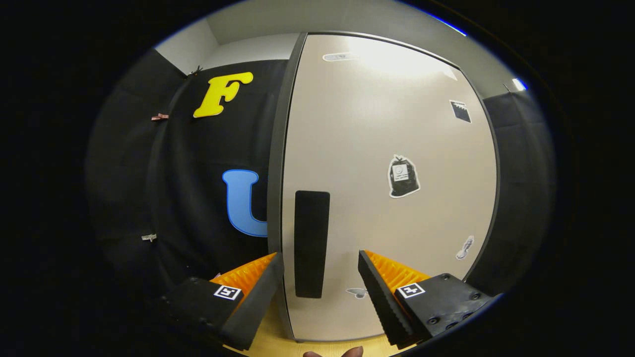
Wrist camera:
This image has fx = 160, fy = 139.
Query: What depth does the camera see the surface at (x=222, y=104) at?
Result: about 54.3 cm
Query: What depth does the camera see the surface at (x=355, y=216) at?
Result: about 16.5 cm
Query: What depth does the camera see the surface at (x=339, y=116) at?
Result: about 16.4 cm
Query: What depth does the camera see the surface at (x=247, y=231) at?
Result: about 54.0 cm
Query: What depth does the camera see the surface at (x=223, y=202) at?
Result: about 54.4 cm
